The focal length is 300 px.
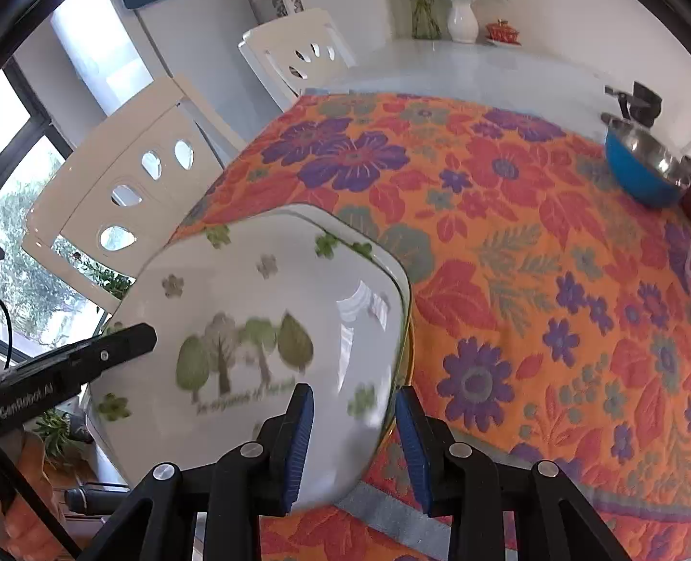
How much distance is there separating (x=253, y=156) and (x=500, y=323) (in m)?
0.338

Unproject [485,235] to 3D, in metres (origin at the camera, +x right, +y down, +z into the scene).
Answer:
(0.108, -0.038, 0.212)

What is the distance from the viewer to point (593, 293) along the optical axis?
16.6 cm

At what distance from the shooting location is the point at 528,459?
12.2 cm

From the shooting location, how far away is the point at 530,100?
0.356 meters

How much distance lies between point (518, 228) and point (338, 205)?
15.5cm

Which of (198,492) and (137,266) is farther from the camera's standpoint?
(137,266)

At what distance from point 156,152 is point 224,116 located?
0.714m

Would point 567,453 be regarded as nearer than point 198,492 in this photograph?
No

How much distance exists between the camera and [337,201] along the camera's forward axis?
26.3 cm

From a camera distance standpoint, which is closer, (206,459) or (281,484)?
(281,484)

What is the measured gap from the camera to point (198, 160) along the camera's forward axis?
0.420 m

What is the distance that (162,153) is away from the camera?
0.365m

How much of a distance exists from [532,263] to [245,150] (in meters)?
0.362

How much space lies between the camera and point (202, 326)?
16.3 cm

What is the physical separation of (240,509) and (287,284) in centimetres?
11.7

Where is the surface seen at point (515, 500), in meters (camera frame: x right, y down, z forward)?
(0.047, 0.058, 0.054)

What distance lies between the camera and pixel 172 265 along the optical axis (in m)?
0.171

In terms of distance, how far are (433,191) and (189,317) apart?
0.715ft

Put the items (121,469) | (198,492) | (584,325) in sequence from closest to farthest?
(198,492) → (121,469) → (584,325)

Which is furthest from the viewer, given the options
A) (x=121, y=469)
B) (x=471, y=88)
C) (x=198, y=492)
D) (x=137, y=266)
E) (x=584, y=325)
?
(x=471, y=88)

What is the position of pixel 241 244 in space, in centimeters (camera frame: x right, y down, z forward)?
(-6.1, -2.2, 16.8)

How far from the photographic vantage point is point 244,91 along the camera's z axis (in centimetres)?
93.8
